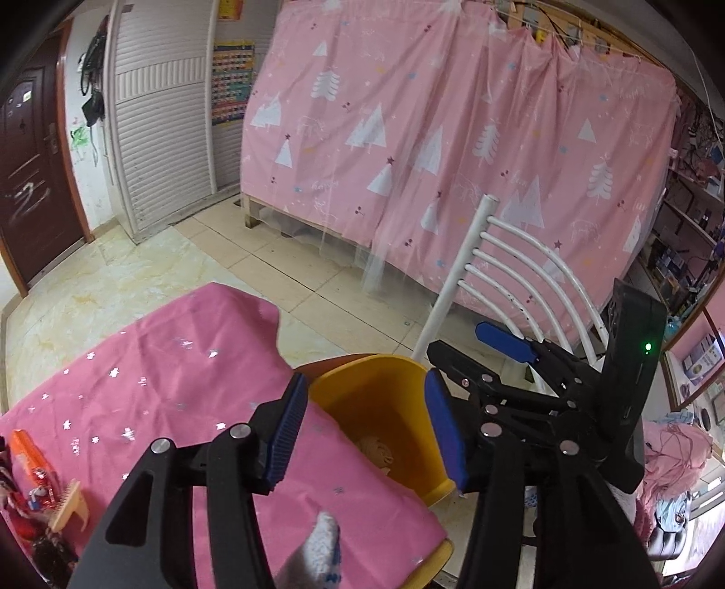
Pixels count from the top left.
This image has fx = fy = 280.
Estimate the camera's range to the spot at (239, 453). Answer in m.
Approximately 0.067 metres

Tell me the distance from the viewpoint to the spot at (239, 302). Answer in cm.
Approximately 31.5 centimetres

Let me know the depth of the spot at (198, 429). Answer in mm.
Approximately 191 millimetres

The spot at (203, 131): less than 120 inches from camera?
Yes

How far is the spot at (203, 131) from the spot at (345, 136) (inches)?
Approximately 47.7 inches

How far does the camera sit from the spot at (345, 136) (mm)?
Approximately 1090 millimetres

